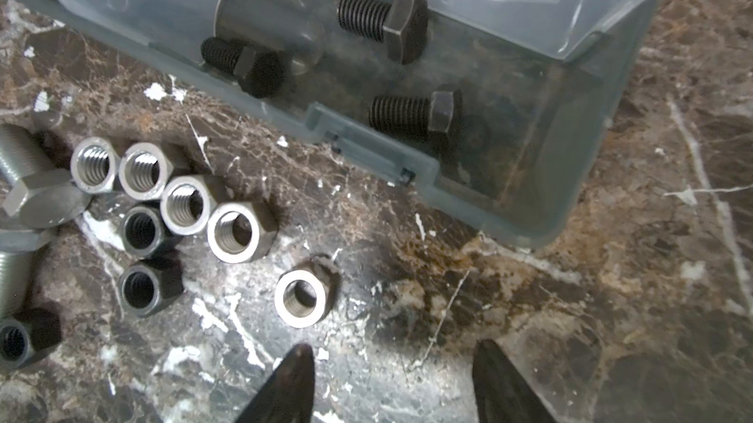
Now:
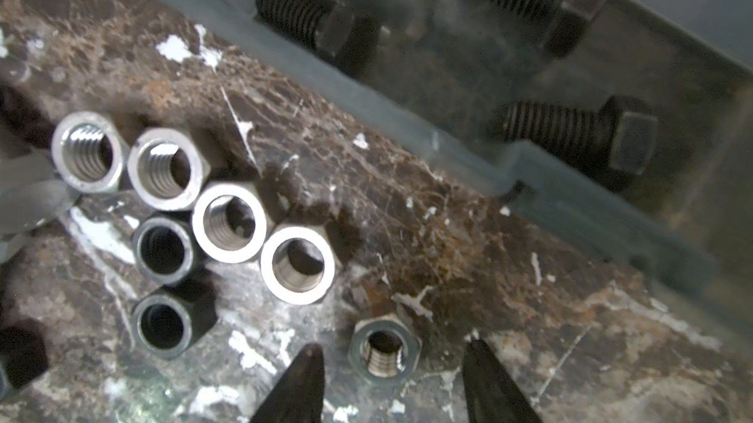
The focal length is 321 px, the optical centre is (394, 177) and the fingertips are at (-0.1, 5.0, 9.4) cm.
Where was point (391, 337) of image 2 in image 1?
[308, 288]
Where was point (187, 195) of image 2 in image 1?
[157, 188]
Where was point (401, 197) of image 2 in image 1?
[314, 180]
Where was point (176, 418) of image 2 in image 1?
[153, 376]
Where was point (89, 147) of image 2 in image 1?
[96, 162]
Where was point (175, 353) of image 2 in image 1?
[148, 312]
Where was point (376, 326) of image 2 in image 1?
[293, 277]
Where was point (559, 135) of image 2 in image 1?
[401, 115]
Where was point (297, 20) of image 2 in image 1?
[224, 59]
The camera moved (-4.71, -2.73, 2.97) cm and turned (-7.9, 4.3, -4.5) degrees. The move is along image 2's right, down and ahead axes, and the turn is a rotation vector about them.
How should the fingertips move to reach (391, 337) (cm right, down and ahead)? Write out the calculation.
Match in image 1: (308, 288)
Lens distortion: small
With the camera's turn undone = (308, 288) rotated by (7.9, -4.3, 4.5) degrees = (278, 235)
Disparity in x = 278 − 391 = -113 px
Pixels from centre = 278 − 394 = -116 px
Depth = (focal length × move right − pixels from centre × move ahead) / disparity = (321 × (-4.71) − (-116) × 2.97) / (-113) = (-1511.91 − (-344.52)) / (-113) = -1167.39 / (-113) = 10.3 cm
Right of the camera ≈ -0.1 cm
Down from the camera ≈ 4.8 cm
Offset = (right, down, depth) − fingertips = (-0.1, 4.8, 10.3) − (-0.1, 5.0, 9.4) = (0.0, -0.2, 0.9) cm
Between the fingers? maybe
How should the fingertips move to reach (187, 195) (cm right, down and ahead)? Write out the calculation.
Match in image 1: (157, 188)
Lens distortion: small
With the camera's turn undone = (157, 188) rotated by (7.9, -4.3, 4.5) degrees = (117, 122)
Disparity in y = 122 − 195 = -73 px
Pixels from centre = 122 − 177 = -55 px
Depth = (focal length × move down − pixels from centre × move ahead) / disparity = (321 × (-2.73) − (-55) × 2.97) / (-73) = (-876.33 − (-163.35)) / (-73) = -712.98 / (-73) = 9.8 cm
Right of the camera = (x − centre x) × depth / focal length = (187 − 394) × 9.8 / 321 = -6.3 cm
Down from the camera = (y − centre y) × depth / focal length = (195 − 177) × 9.8 / 321 = 0.5 cm
Offset = (right, down, depth) − fingertips = (-6.3, 0.5, 9.8) − (-0.1, 5.0, 9.4) = (-6.2, -4.5, 0.4) cm
Between the fingers? no
